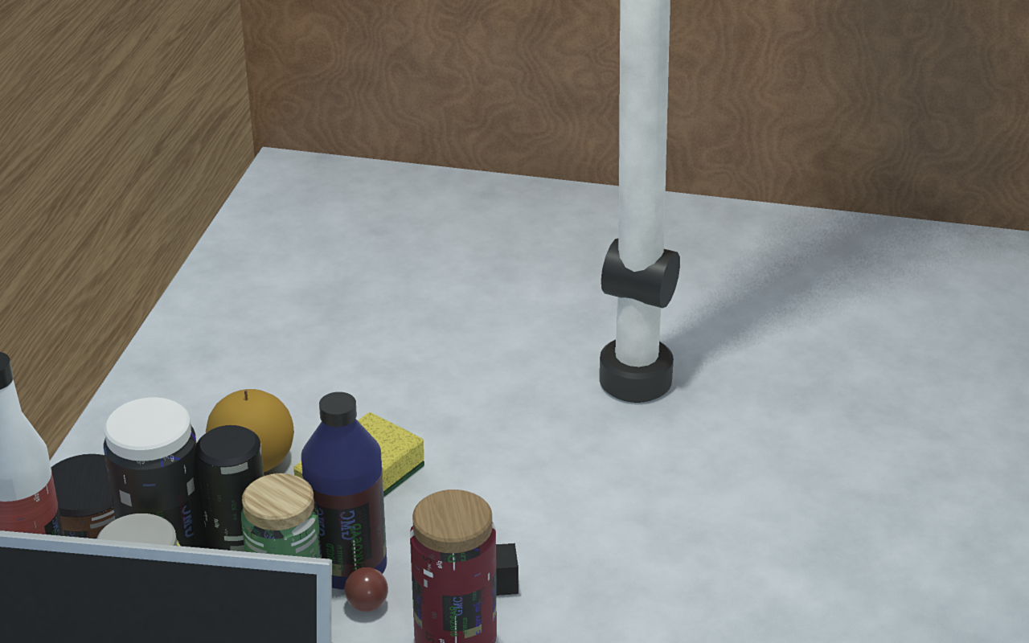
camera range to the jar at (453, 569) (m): 1.38
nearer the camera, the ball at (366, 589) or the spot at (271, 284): ball at (366, 589)
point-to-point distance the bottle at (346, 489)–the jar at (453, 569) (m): 0.13
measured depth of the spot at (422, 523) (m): 1.39
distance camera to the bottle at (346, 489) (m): 1.46
